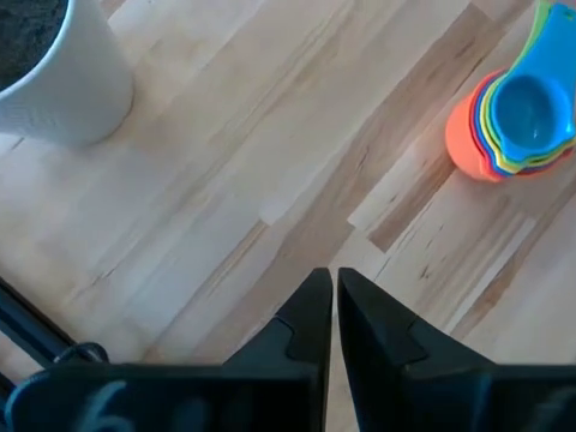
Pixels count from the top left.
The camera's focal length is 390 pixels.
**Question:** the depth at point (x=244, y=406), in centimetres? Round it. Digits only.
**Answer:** 4

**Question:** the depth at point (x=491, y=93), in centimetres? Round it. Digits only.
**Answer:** 27

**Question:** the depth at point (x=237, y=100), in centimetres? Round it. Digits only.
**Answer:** 34

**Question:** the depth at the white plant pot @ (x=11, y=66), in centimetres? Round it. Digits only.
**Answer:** 21

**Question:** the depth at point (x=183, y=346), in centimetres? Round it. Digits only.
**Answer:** 32

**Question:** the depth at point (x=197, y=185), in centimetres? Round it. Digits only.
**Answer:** 33

